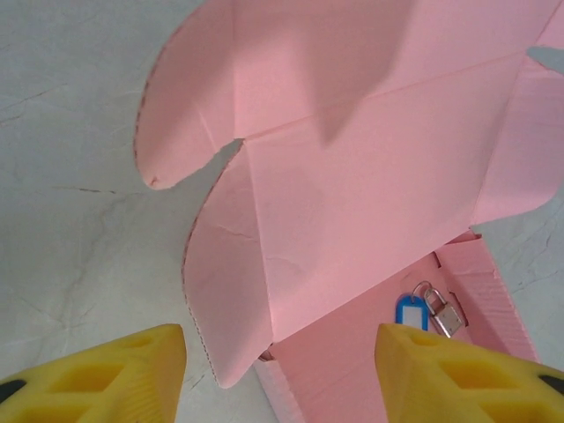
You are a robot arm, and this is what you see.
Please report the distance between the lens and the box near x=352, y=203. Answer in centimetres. Depth: 13.6 centimetres.
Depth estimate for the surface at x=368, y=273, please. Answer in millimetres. The depth is 172 millimetres.
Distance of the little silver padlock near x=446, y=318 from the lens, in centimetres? The camera is 23.3 centimetres from the little silver padlock near x=446, y=318.
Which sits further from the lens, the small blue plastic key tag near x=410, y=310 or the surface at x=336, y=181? That would be the small blue plastic key tag near x=410, y=310.
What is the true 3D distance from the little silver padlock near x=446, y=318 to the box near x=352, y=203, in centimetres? ~15.0 centimetres
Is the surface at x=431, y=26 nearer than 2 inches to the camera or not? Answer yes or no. No
